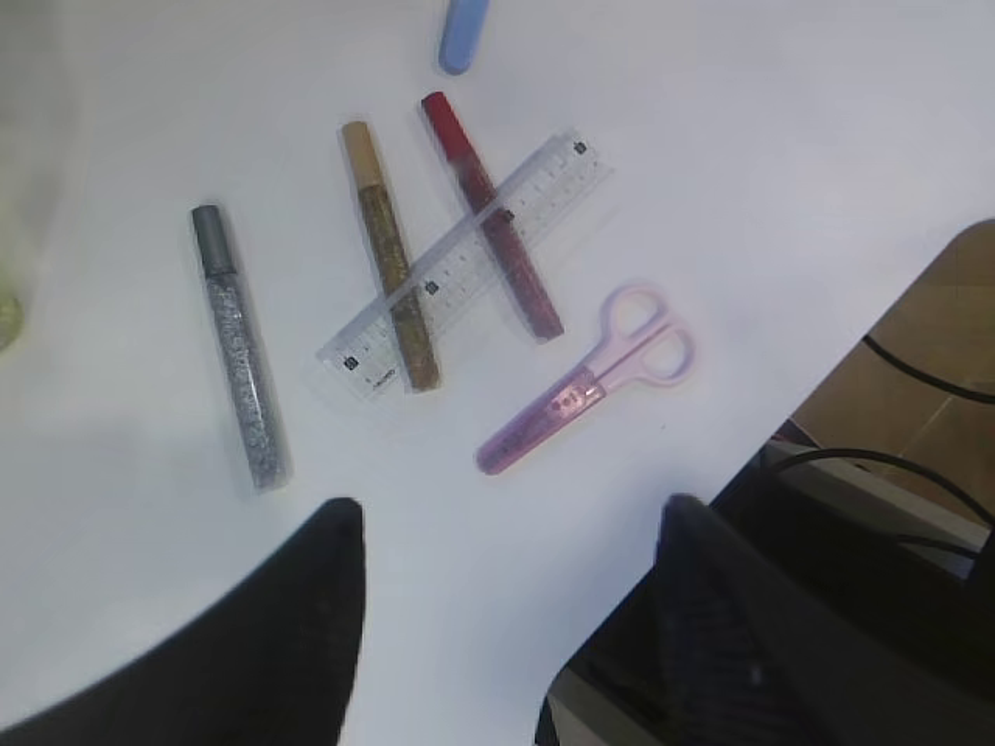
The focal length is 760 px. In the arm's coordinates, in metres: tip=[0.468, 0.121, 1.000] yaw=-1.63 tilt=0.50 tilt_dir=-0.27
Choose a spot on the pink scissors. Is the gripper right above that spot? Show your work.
Pink scissors: pixel (616, 364)
Spot straight below the gripper: (447, 475)
Gap right in the image ≈ 0.080 m
Gap up in the image ≈ 0.053 m
Image right, in the arm's axes = (cos(yaw), sin(yaw)) = (cos(-1.63), sin(-1.63)) = (-0.059, -0.998)
Image up, in the arm's axes = (-sin(yaw), cos(yaw)) = (0.998, -0.059)
Move = gap right × image right + gap up × image up = 0.080 × (-0.059, -0.998) + 0.053 × (0.998, -0.059) = (0.048, -0.083) m
Goal = tip + move = (0.468, 0.121) + (0.048, -0.083) = (0.516, 0.038) m
Length of the move = √(0.048² + (-0.083)²) = 0.096 m
Lined up (within 0.02 m)? 0.096 ≥ 0.02, so no
